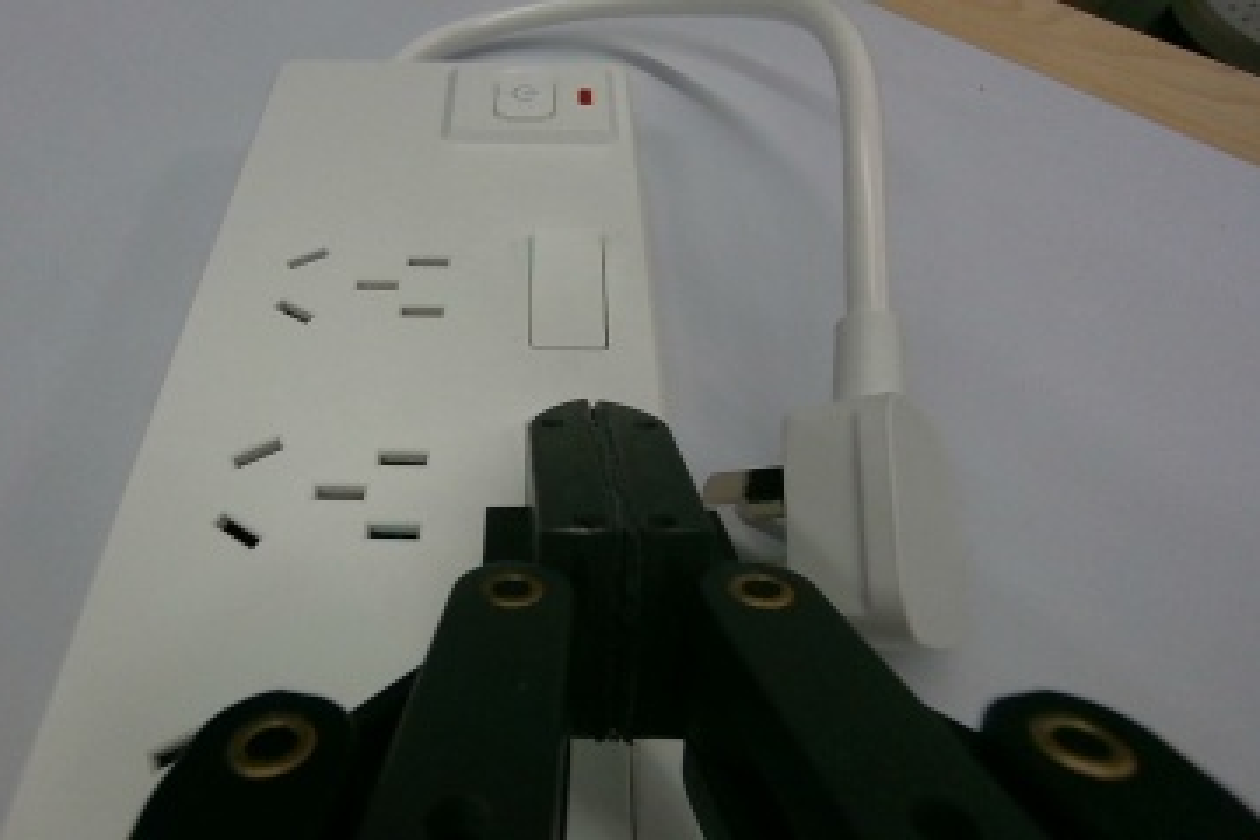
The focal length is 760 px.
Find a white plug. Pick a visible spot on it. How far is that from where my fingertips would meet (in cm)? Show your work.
Where the fingertips would meet: at (587, 463), depth ~ 11.2 cm
White plug: at (876, 547), depth ~ 10.2 cm
Ahead = object depth - fingertip depth = 10.2 - 11.2 = -1.0 cm
Right of the fingertips ~ 3.8 cm
Down from the fingertips ~ 1.1 cm
Total distance = sqrt(ahead**2 + right**2 + down**2) = sqrt((-1.0)**2 + 3.8**2 + 1.1**2) = 4.1 cm
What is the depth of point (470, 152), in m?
0.165
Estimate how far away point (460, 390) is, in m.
0.128
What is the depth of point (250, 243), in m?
0.150
